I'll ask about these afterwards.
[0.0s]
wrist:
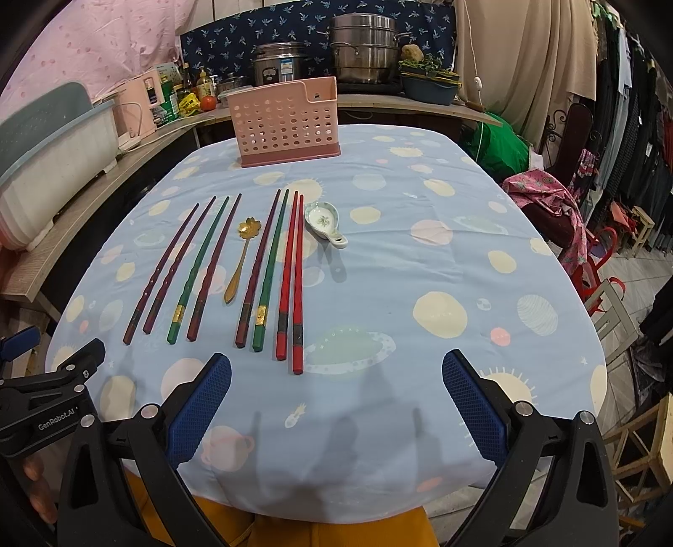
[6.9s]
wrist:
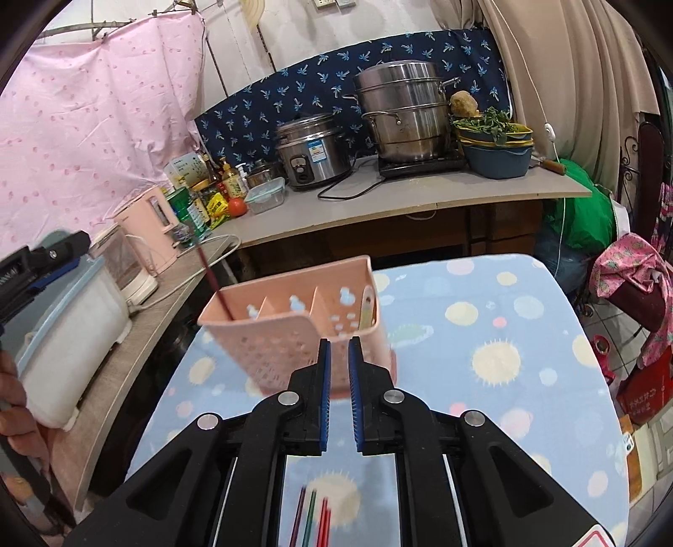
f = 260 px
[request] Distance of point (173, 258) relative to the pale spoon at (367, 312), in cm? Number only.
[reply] 71.0
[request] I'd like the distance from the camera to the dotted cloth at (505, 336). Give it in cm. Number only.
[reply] 27.7
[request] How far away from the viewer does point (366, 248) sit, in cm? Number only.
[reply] 77.0
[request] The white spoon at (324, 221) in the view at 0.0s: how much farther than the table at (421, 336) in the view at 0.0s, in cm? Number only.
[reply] 9.7
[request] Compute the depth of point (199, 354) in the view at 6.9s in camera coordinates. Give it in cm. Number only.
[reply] 43.7
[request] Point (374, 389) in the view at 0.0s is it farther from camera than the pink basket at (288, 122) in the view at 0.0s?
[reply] nope
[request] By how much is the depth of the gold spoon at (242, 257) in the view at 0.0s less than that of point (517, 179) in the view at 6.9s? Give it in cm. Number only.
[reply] 30.9
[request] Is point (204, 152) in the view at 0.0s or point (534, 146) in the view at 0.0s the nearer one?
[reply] point (204, 152) in the view at 0.0s
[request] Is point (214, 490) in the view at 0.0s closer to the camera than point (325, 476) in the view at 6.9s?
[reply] yep
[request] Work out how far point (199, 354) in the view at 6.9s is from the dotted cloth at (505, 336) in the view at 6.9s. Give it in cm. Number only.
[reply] 50.9
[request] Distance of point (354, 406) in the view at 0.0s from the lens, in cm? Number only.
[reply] 16.0
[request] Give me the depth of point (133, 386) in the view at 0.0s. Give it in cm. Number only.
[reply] 16.4
